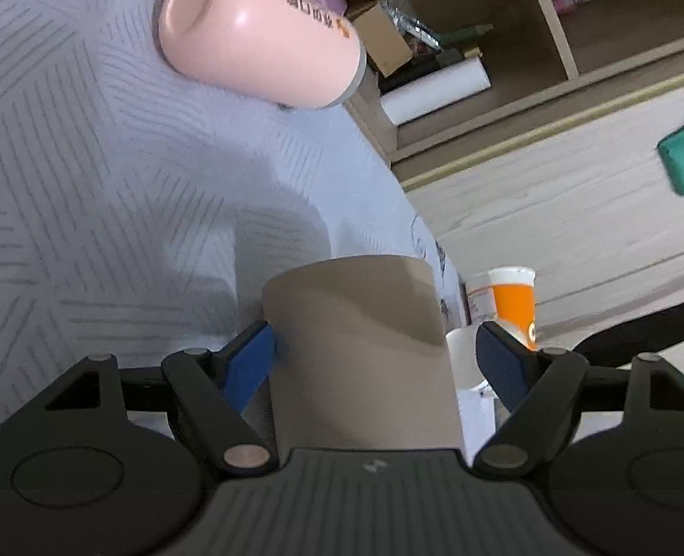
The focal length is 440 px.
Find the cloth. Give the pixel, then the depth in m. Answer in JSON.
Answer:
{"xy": [43, 128], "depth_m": 0.114}

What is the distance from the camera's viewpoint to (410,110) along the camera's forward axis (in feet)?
2.190

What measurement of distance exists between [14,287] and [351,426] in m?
0.109

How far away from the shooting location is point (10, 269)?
9.8 centimetres

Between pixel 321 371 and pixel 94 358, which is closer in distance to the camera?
pixel 94 358

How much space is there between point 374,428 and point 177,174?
0.399ft

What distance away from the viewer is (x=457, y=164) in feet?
1.994

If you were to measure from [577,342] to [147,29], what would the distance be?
1027 mm

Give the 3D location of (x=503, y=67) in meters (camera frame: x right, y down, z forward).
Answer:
(0.264, -0.342, 0.626)

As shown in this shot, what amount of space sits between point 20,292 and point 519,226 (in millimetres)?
690

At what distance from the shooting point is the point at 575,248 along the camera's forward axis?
0.688 meters

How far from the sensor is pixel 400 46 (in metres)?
0.630

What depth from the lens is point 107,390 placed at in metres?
0.075

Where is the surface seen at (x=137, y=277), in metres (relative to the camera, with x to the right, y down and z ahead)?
(-0.070, 0.001, 0.139)

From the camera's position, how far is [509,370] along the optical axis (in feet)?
0.364

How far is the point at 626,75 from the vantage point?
0.486 metres

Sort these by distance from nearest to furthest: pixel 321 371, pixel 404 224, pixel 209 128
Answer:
pixel 321 371
pixel 209 128
pixel 404 224

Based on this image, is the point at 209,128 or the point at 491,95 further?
the point at 491,95

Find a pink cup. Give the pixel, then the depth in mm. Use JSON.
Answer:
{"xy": [262, 35], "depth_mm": 159}
